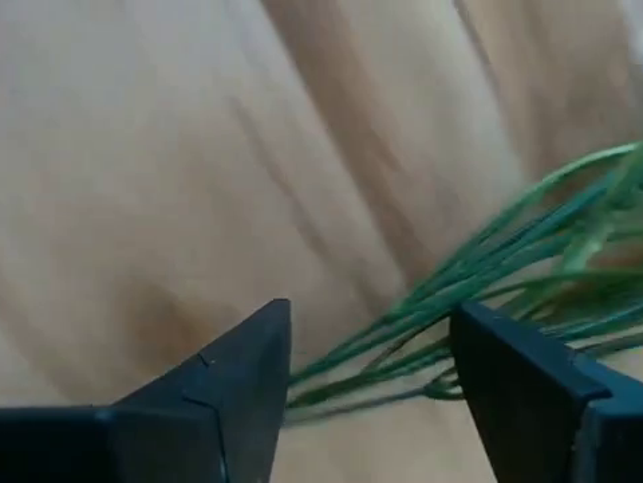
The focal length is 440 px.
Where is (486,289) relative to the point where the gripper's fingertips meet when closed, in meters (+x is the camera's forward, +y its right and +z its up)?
(0.007, 0.030, 0.006)

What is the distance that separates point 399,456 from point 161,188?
96mm

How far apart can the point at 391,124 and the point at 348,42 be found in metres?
0.021

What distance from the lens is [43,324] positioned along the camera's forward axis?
4.19 inches

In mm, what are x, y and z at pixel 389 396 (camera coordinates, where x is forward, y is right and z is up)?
(118, 19, -42)

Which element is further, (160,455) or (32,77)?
(32,77)

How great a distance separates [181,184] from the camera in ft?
0.339

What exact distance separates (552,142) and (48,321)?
133 mm

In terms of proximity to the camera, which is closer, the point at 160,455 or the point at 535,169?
the point at 160,455

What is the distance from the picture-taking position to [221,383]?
64 millimetres

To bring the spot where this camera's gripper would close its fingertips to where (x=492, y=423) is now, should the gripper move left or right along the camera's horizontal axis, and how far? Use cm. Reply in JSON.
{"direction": "right", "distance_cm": 1.9}

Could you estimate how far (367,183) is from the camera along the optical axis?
107mm

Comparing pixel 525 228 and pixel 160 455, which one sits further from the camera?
pixel 525 228

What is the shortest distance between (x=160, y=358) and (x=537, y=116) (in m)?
0.113

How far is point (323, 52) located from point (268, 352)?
0.223ft

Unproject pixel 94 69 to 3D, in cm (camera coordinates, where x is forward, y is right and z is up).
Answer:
(9.8, -5.0, 3.8)

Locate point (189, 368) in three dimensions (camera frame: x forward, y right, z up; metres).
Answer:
(0.069, -0.021, -0.020)

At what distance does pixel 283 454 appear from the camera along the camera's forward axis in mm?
119

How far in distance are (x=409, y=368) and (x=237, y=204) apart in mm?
63

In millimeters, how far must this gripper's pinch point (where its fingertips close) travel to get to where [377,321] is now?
6

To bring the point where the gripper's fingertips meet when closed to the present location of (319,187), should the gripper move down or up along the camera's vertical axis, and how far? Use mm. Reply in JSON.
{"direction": "up", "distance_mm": 32}

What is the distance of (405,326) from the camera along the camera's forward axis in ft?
0.377

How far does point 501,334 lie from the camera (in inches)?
3.22

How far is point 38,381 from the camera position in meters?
0.109

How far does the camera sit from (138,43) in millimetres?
97
